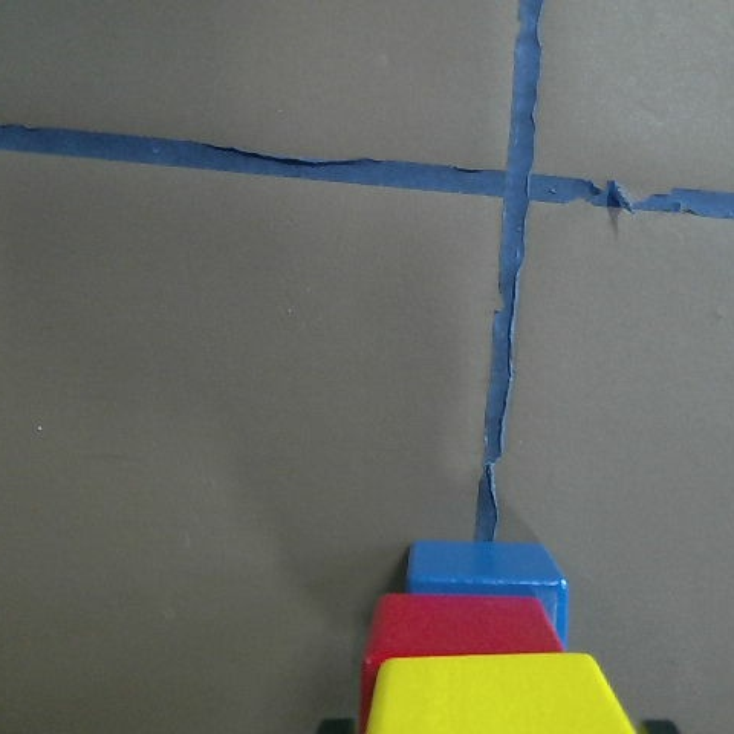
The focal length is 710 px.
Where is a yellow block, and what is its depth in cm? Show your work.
Pixel: (546, 691)
Edge pixels: (375, 693), (612, 693)
Size in the image = 612 − 375 = 237 px
True size ≈ 4.9 cm
Distance from the camera = focal length × true size ÷ size in the image = 710 × 4.9 ÷ 237 = 14.7 cm
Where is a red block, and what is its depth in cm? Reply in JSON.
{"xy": [413, 626], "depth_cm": 18.3}
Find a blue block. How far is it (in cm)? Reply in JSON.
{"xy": [505, 574], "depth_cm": 22.3}
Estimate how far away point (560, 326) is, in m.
0.265
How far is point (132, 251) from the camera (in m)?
0.260
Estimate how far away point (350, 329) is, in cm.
26.3
